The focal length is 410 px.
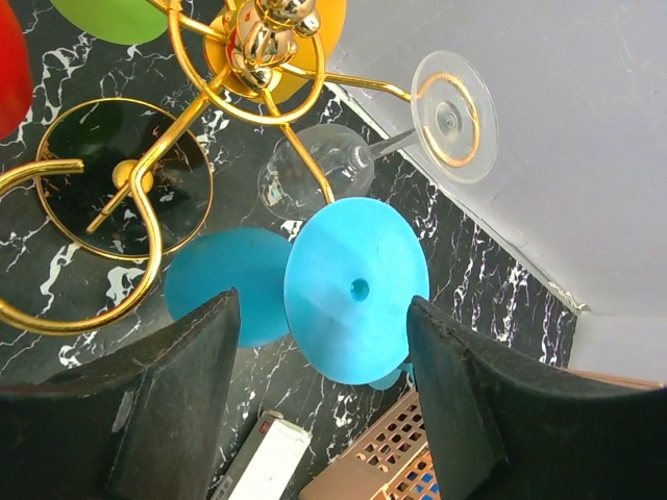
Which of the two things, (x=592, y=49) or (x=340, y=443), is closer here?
(x=592, y=49)

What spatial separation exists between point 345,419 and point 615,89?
0.501 metres

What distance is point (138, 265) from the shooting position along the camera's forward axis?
0.401 metres

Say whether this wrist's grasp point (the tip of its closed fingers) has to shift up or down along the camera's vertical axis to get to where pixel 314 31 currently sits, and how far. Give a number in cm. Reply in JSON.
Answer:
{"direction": "up", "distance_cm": 9.5}

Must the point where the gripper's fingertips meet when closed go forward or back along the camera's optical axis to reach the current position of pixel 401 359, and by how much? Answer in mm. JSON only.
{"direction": "forward", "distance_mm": 24}

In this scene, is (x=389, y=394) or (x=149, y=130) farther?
(x=389, y=394)

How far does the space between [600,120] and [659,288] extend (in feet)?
1.458

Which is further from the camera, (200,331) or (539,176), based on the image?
(539,176)

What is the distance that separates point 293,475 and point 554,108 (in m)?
0.544

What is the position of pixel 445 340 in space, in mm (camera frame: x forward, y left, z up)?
(100, -29, -21)

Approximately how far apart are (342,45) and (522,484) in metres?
0.547

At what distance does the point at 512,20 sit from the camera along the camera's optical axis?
1.382 feet

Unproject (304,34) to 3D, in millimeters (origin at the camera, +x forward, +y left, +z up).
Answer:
(141, 7, 76)

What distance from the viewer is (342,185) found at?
0.286 metres

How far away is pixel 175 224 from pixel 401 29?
340 mm

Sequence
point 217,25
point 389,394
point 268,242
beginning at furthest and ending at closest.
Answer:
point 389,394 → point 268,242 → point 217,25

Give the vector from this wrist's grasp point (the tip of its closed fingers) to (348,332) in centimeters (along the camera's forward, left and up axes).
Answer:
(1.3, -1.1, -1.3)

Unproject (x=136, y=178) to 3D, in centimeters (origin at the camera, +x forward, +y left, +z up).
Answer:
(12.6, 5.9, 2.3)

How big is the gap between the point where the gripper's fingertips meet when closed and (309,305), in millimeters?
5

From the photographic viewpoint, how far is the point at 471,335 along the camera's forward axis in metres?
0.102

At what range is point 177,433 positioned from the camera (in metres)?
0.091

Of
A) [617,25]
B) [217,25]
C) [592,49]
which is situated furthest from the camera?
[592,49]

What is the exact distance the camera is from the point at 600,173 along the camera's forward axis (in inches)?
22.01

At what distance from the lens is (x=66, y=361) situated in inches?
14.23

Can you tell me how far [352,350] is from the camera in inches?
6.34

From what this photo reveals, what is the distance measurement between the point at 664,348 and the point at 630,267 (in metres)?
0.217

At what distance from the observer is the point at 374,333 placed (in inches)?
6.63
